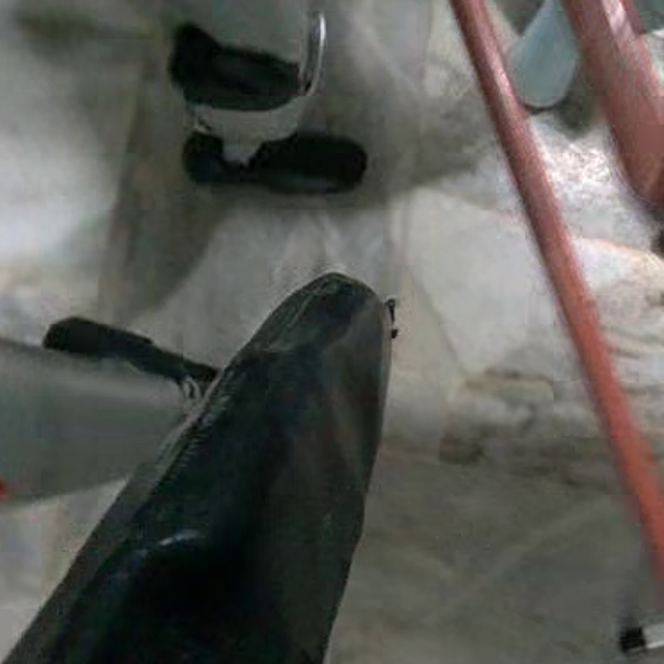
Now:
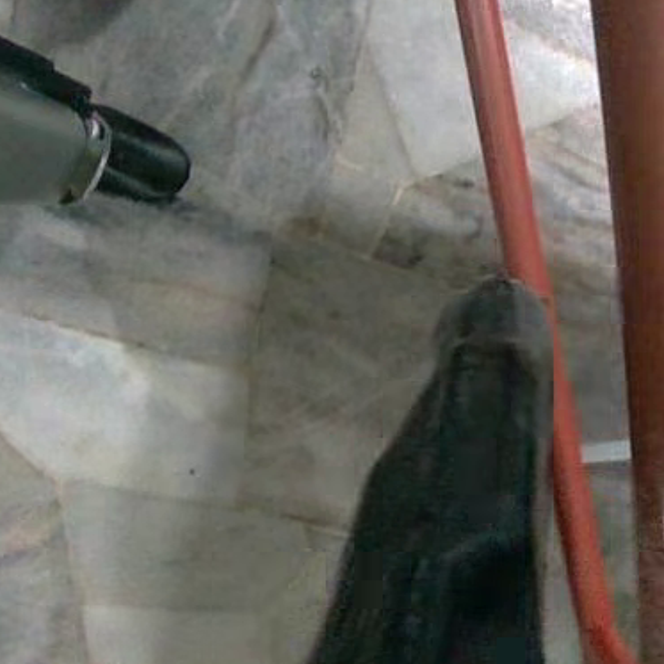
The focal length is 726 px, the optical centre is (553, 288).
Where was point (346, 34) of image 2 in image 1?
[387, 259]
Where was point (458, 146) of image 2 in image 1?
[502, 341]
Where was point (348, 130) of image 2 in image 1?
[399, 343]
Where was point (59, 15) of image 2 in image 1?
[139, 286]
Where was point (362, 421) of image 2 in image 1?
[447, 628]
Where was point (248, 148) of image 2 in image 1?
hidden
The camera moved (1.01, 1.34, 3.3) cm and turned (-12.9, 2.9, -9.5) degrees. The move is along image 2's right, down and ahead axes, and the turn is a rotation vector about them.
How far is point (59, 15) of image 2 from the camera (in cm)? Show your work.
Match in image 1: (139, 286)
Lens distortion: small
Without the rotation = (139, 286) rotated by (12.9, -2.9, 9.5) degrees = (92, 40)
Shift in x = 92 − 59 = 33 px
Pixels from centre = 92 − 553 = -461 px
Depth = (focal length × move right − pixels from centre × move ahead) / shift = (726 × 1.01 − (-461) × 3.3) / 33 = (733.26 − (-1521.3)) / 33 = 2254.56 / 33 = 68.3 cm
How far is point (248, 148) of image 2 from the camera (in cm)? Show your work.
Match in image 1: hidden, so can't triangulate
Depth by eye ≈ 76.0 cm
